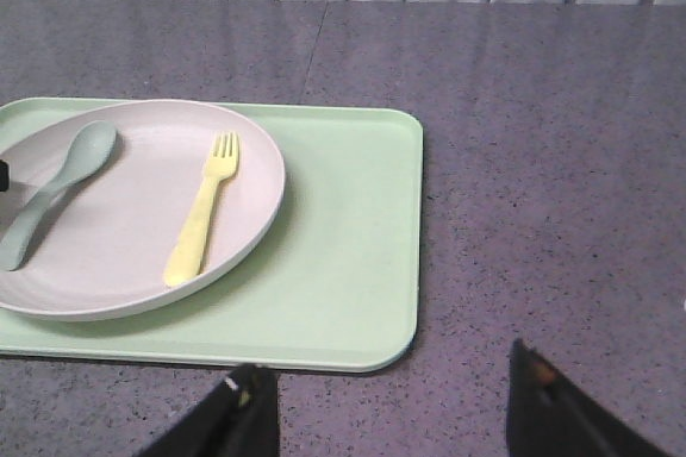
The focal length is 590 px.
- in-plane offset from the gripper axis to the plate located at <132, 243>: Left 17.5 cm; down 7.4 cm.
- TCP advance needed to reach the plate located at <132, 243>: 28.3 cm.
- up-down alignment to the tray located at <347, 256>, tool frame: Down 7.9 cm.
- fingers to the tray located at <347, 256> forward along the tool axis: 27.2 cm.
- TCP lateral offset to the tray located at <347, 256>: Left 2.6 cm.
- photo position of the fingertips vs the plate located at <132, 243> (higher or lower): Lower.
